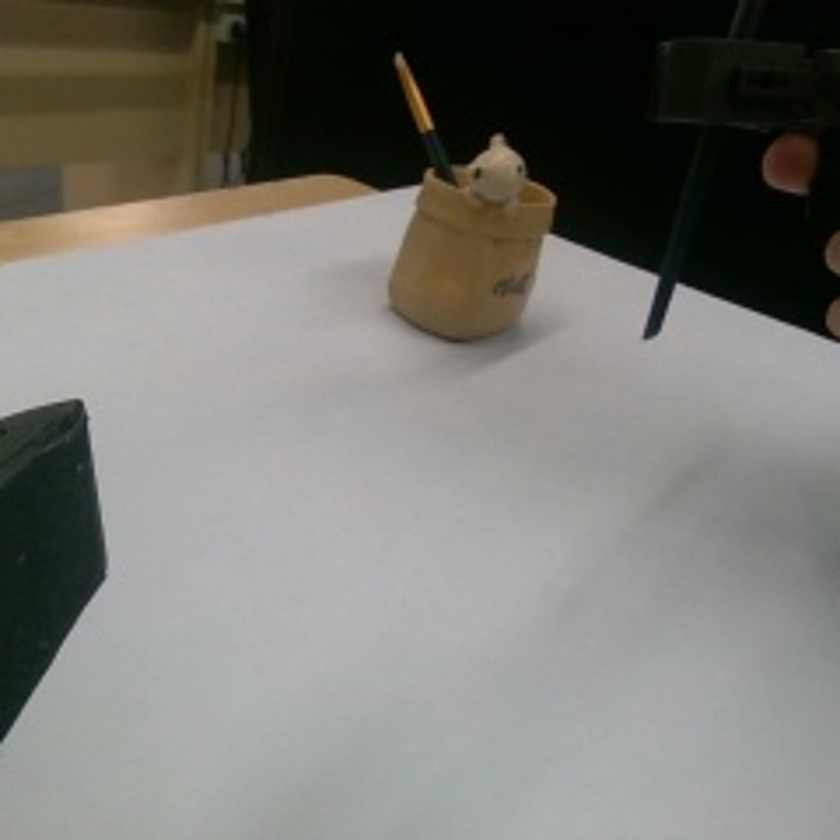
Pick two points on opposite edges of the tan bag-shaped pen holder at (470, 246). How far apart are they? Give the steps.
Physical span ~ 7.1 cm
Opposite edges: (444, 333), (487, 204)
Span in the image = sqrt((487 - 444)**2 + (333 - 204)**2) = 136 px
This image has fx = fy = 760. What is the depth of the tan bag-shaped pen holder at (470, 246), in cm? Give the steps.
Depth = focal length * physical span / span in the image = 760 * 7.1 / 136 = 39.7 cm
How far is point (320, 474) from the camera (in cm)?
29.3
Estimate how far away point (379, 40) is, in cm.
118.4
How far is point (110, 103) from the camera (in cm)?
167.5
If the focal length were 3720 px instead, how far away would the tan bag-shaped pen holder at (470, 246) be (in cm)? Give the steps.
Depth = focal length * physical span / span in the image = 3720 * 7.1 / 136 = 194.2 cm
